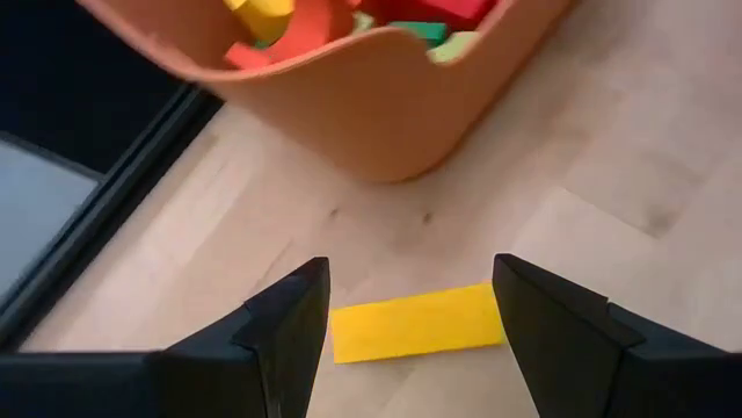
> Give me the fingertip distance to the green block @ (431, 33).
12.9 cm.
> If you want to line up with the yellow block @ (442, 321), is it a left or a right move?
Right.
> How far does the TCP still need to travel forward to reach the level of the yellow block @ (442, 321)?
3.7 cm.
> In the left-right direction, how far is the orange bin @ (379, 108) from the fingers?
Left: 0.8 cm.
> From the fingertips, how far forward (along the gripper axis) is the orange bin?
2.5 cm.
> In the tool frame, what's the up-or-down component of the offset to the orange bin from the tool axis?
Up: 4.6 cm.
